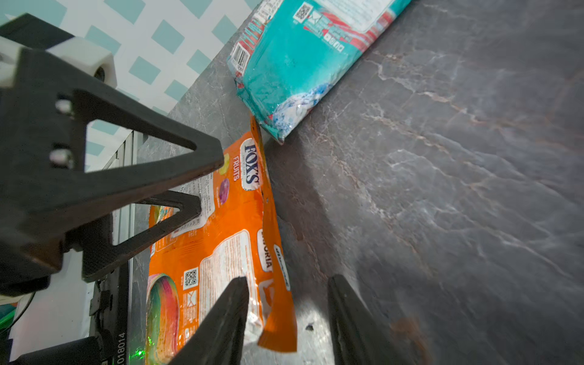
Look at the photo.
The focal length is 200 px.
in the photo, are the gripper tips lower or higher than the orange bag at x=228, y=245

The gripper tips are lower in the photo.

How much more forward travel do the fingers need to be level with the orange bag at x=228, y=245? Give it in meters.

0.036 m from the fingertips.

